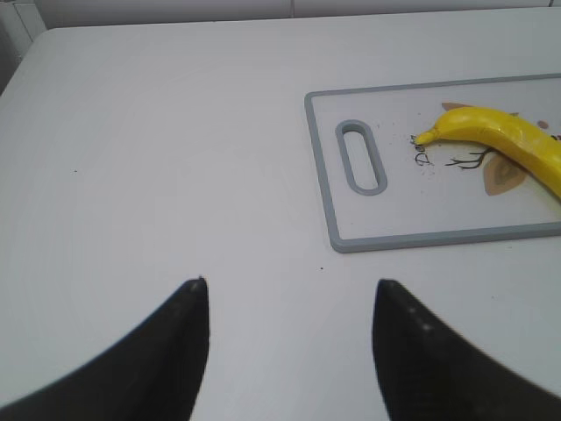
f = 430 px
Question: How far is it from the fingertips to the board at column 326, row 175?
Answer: 32.8 cm

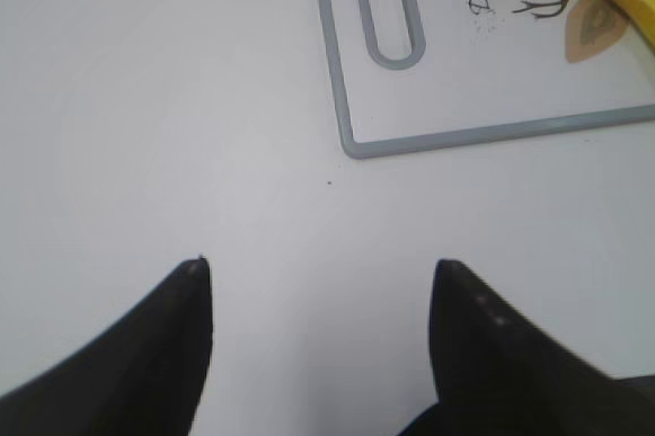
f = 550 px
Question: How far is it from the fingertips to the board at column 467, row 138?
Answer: 26.2 cm

